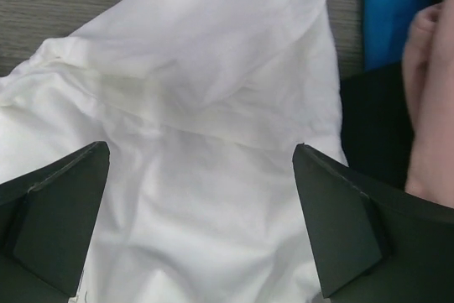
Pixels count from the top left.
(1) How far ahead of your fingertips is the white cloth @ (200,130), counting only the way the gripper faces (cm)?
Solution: 3.4
